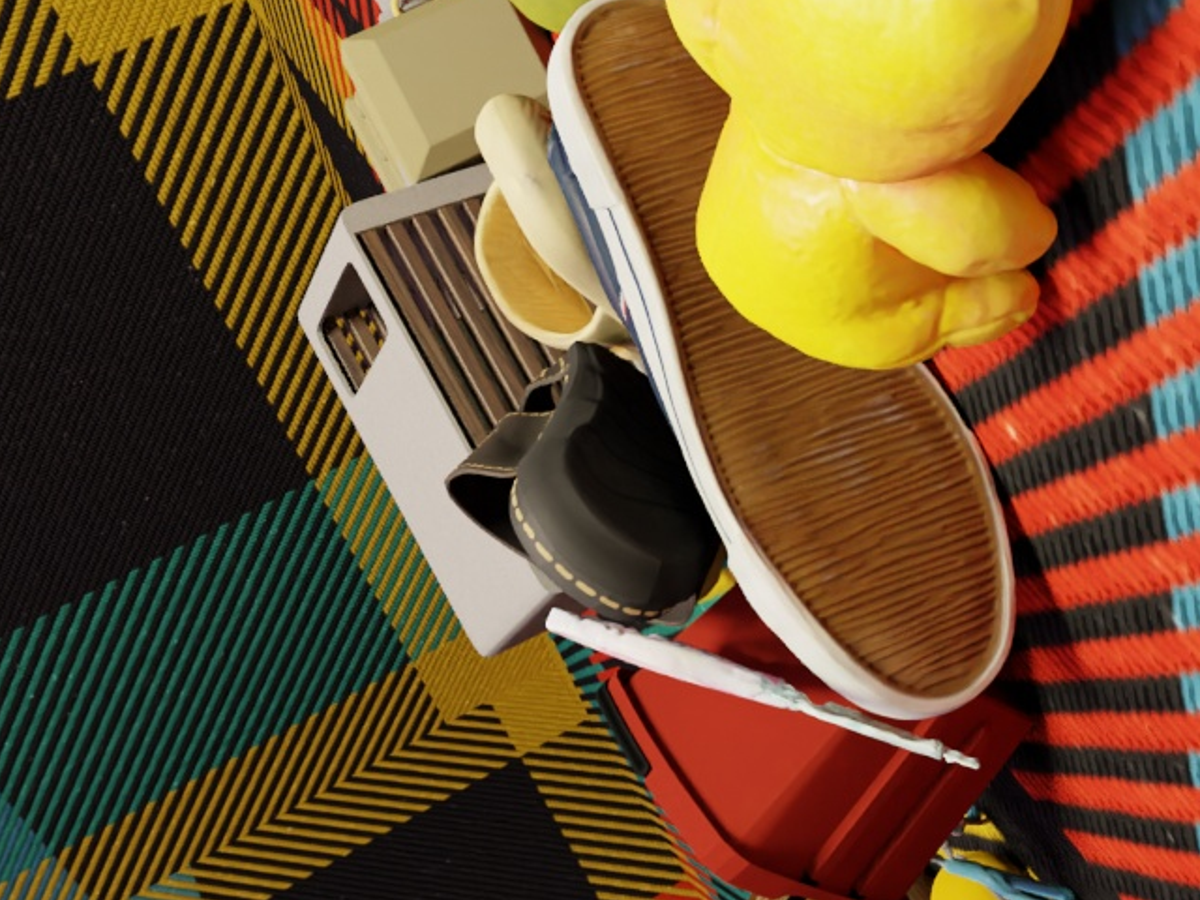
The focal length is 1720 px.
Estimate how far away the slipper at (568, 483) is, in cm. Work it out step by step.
Edges: (508, 414), (703, 596)
Actual size across the view ≈ 11.1 cm
Size in pixels = √((703 − 508)² + (596 − 414)²) = 267 px
Distance = focal length × actual size ÷ size in pixels = 1720 × 11.1 ÷ 267 = 71.5 cm
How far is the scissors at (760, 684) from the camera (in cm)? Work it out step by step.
Edges: (545, 618), (978, 763)
Actual size across the view ≈ 15.6 cm
Size in pixels = √((978 − 545)² + (763 − 618)²) = 457 px
Distance = focal length × actual size ÷ size in pixels = 1720 × 15.6 ÷ 457 = 58.7 cm
